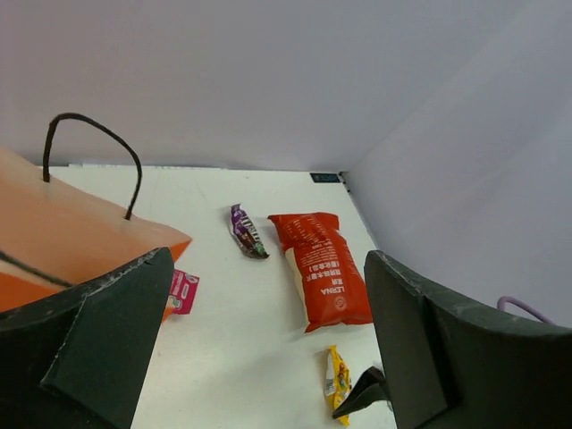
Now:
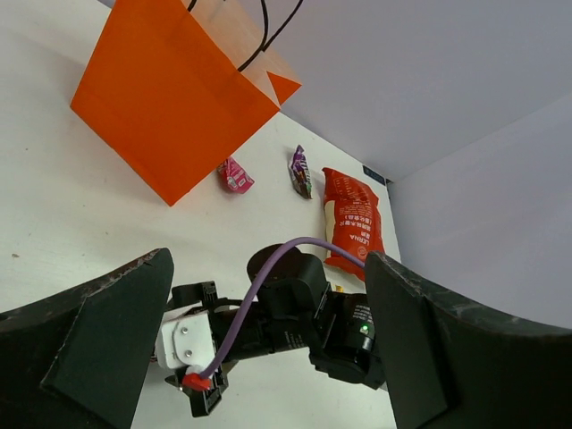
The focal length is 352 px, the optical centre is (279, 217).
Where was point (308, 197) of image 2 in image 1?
[264, 257]
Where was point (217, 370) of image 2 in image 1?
out of view
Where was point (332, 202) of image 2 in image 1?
[291, 250]
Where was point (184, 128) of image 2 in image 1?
hidden
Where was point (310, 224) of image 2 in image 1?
[277, 286]
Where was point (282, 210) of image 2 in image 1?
[241, 290]
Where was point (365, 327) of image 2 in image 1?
out of view
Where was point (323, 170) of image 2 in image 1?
[270, 218]
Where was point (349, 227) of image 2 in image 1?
[317, 281]
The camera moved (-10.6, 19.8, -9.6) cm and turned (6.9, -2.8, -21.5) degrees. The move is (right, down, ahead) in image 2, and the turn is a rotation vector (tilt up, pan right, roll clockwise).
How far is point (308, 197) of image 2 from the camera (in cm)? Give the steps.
In image 1: (264, 257)
Lens distortion: small
With the camera's turn undone = (264, 257) rotated by (-6.9, 2.8, 21.5) degrees = (259, 294)
Parallax in y = 294 − 197 = 97 px
Pixels from centre = 294 − 217 = 77 px
Depth = (focal length × move down − pixels from centre × move ahead) / parallax = (352 × 19.8 − 77 × (-9.6)) / 97 = (6969.6 − (-739.2)) / 97 = 7708.8 / 97 = 79.5 cm
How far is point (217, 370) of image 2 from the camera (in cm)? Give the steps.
In image 1: out of view, so can't triangulate
Depth ≈ 36.2 cm
